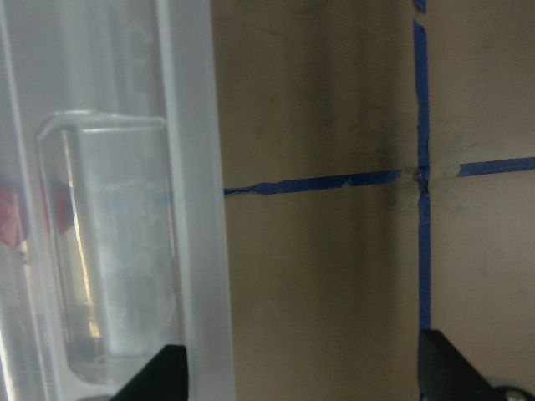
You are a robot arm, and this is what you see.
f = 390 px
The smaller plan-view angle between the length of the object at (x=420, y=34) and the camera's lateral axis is 85 deg.
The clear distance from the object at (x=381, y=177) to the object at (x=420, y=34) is 0.012 m.
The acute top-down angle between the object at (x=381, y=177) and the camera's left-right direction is 5 deg.
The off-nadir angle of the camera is 10 deg.
